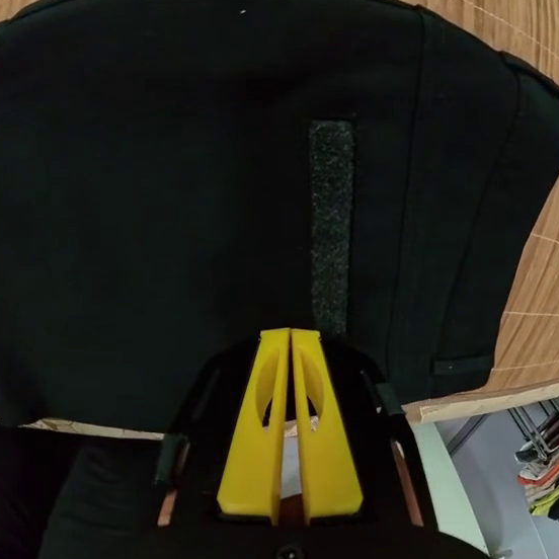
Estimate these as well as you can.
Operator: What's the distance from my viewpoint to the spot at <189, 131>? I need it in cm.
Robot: 11.7
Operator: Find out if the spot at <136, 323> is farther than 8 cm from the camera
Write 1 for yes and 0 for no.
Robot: 1
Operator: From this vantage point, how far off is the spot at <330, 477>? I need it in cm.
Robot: 5.6
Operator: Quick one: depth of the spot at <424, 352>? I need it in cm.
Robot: 17.0
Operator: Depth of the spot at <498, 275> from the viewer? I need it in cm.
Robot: 15.0
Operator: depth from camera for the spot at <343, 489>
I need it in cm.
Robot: 5.3
